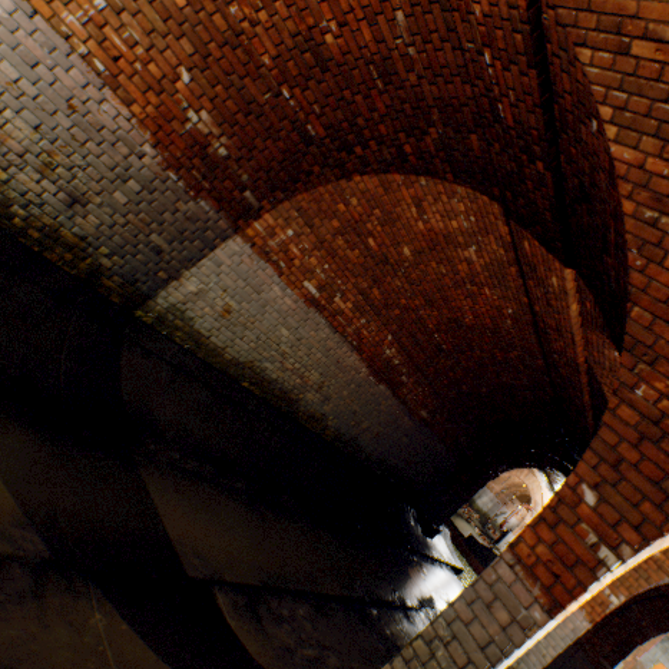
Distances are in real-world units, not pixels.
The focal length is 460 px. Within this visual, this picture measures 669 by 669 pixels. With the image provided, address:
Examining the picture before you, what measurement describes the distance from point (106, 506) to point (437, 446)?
9.06 m

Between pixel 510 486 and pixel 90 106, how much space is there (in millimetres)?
33499

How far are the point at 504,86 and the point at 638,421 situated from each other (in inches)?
107

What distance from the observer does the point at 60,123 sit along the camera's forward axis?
4.47 m

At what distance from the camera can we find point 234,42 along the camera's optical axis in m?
4.49

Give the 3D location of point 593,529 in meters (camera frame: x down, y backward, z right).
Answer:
(1.22, -2.69, 1.63)

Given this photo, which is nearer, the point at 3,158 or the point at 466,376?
the point at 3,158

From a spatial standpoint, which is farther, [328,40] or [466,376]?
[466,376]

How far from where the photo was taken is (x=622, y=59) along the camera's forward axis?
255 centimetres

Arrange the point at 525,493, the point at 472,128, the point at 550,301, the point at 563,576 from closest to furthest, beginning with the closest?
the point at 563,576 < the point at 472,128 < the point at 550,301 < the point at 525,493

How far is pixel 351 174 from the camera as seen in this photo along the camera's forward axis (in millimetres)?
5656

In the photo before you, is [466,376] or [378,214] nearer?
[378,214]

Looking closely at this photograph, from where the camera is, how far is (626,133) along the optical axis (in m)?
2.69

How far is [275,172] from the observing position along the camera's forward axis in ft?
18.1

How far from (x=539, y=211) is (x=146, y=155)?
13.1ft

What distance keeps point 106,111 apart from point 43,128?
546mm

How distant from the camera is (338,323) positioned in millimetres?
7472

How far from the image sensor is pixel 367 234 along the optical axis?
21.1 feet

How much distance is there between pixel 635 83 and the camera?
254 cm

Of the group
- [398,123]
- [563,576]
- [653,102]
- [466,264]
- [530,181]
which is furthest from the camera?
[466,264]

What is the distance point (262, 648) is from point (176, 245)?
13.9ft

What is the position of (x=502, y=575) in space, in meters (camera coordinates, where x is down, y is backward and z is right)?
(1.58, -2.86, 1.11)

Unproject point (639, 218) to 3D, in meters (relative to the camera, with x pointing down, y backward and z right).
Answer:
(-0.74, -2.74, 1.94)
